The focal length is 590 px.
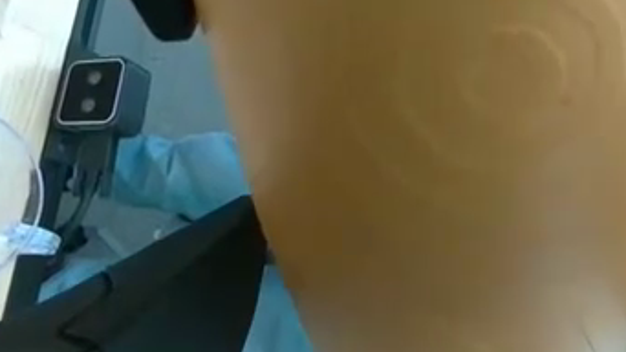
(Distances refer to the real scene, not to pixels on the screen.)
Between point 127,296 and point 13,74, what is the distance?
34.9 cm

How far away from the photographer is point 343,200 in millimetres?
72

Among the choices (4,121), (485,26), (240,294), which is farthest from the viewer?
(4,121)

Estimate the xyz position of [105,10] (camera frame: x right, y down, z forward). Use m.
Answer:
(-0.145, -0.118, 0.437)

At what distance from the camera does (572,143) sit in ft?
0.194

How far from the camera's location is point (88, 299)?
7.4 cm

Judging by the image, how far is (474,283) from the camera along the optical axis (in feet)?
0.237

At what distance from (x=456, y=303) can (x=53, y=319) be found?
4.6cm

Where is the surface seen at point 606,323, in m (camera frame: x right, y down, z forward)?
(0.040, 0.020, 0.077)

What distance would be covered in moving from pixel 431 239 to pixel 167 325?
34mm

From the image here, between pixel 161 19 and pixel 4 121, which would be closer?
pixel 161 19

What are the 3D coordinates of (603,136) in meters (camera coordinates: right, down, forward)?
(0.031, -0.004, 0.059)

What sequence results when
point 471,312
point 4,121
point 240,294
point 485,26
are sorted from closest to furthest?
1. point 485,26
2. point 471,312
3. point 240,294
4. point 4,121

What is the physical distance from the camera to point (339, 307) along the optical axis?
0.284 feet

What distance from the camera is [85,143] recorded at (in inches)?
15.50

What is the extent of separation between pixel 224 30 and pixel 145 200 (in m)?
1.119

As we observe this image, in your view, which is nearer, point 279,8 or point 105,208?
point 279,8

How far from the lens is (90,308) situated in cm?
7.1

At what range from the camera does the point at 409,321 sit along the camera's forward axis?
3.15 inches

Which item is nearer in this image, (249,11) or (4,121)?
(249,11)

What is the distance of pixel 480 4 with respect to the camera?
0.052m

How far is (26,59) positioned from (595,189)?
0.389 meters
